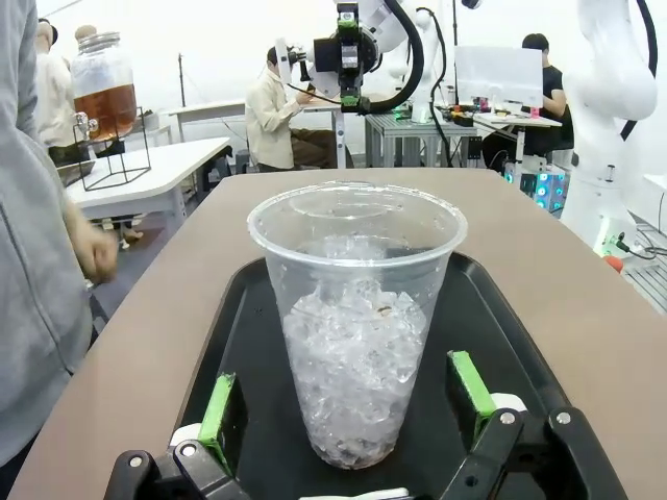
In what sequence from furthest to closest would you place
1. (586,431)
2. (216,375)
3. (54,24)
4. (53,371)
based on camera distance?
(54,24) > (53,371) > (216,375) > (586,431)

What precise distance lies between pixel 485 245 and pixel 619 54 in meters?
0.44

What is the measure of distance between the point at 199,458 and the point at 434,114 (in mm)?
2314

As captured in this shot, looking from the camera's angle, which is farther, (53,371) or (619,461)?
(53,371)

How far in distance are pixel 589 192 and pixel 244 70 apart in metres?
3.45

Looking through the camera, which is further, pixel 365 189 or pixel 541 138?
pixel 541 138

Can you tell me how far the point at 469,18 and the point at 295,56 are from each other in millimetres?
3805

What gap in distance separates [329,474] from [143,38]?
4.24 meters

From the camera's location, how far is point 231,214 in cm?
58.1

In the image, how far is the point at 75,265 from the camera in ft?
1.24

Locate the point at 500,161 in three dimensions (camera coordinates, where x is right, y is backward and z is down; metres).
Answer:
(1.285, -2.670, -0.727)

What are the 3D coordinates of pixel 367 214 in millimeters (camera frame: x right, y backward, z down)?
(17, -197, -22)

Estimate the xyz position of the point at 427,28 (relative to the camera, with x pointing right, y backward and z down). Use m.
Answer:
(0.557, -1.925, -1.355)

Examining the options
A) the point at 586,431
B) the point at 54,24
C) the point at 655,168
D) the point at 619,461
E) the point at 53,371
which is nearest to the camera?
the point at 586,431

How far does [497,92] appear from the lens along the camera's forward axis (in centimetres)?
215.6

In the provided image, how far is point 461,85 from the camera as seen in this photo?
2.34 metres

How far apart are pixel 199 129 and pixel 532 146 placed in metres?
2.81

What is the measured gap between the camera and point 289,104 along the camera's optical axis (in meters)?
2.11

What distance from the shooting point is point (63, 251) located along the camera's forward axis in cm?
35.2

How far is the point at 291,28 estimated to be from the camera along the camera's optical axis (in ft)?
10.29

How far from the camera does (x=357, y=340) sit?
5.59 inches

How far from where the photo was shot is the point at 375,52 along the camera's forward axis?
492 millimetres

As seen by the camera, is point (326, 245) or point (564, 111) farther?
point (564, 111)
